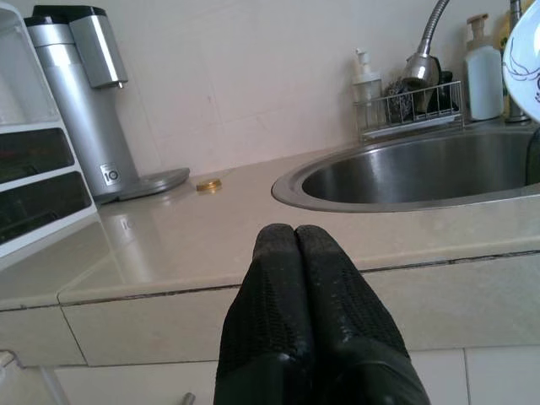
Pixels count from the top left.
Operator: Compare the depth of the spot at pixel column 498, row 109 and the spot at pixel column 58, row 286; which is closer to the camera? Reply in plain English.
Robot: The closer one is the spot at pixel column 58, row 286.
Operator: the camera and the spot at pixel column 53, row 60 more than 0.89 m apart?
Robot: Nope.
Operator: How far off is the spot at pixel column 40, row 89 from the spot at pixel column 13, row 40? No need to be exact. Reply in plain English.
Robot: Best guess: 0.09 m.
Operator: In this picture, how far from the camera is the spot at pixel column 13, row 40? No need to be exact. Reply in plain English.
Robot: The camera is 0.63 m from the spot at pixel column 13, row 40.
Operator: does the camera sit more than 1 m from the spot at pixel column 276, row 153
Robot: Nope.
Operator: whats closer to the camera the spot at pixel column 40, row 89 or the spot at pixel column 294, row 258
Reply in plain English.
Robot: It looks like the spot at pixel column 294, row 258 is nearer.
Operator: what's the real distance the spot at pixel column 498, row 109 to the spot at pixel column 294, row 258
No need to be exact. Reply in plain English.
Robot: The distance is about 0.73 m.
Operator: How far is the spot at pixel column 276, row 153 away from the spot at pixel column 58, row 286? No need to be exact. Reply in plain English.
Robot: It's about 0.56 m.
